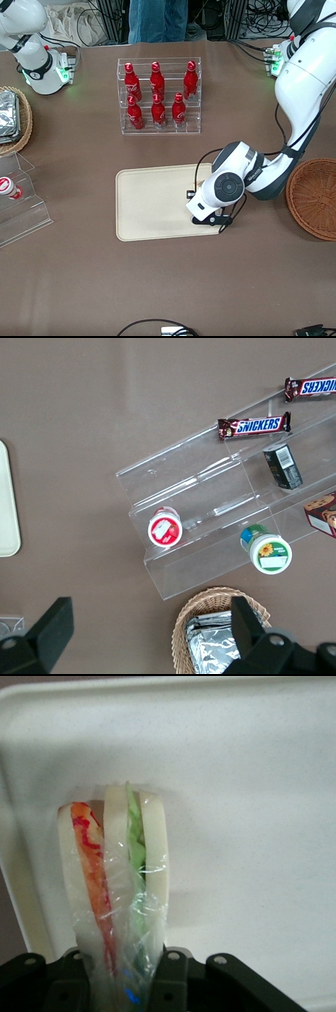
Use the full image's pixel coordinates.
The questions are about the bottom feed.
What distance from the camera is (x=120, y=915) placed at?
10.8 centimetres

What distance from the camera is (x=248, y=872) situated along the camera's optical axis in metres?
0.185

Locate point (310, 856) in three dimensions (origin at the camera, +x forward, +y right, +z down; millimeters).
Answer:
(188, 96, 8)

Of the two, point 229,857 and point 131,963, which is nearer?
point 131,963

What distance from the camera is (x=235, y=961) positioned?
11.1 cm

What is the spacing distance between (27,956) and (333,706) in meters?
0.199

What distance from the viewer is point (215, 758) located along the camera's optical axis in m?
0.155

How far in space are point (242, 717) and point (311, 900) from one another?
138mm

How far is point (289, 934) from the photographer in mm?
212

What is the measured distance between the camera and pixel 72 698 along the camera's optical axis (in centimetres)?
13.2

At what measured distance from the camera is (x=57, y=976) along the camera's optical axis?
100mm

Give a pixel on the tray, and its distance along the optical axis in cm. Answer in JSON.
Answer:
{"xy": [277, 816], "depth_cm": 17.4}

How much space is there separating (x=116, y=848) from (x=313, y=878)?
148 millimetres

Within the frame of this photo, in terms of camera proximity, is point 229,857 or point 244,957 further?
point 244,957

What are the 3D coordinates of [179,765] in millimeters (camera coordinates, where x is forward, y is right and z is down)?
(153, 6, -44)

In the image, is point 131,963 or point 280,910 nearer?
point 131,963

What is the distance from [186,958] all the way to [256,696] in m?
0.137

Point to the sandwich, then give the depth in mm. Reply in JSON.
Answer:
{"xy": [113, 872], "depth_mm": 115}

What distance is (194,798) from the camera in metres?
0.161
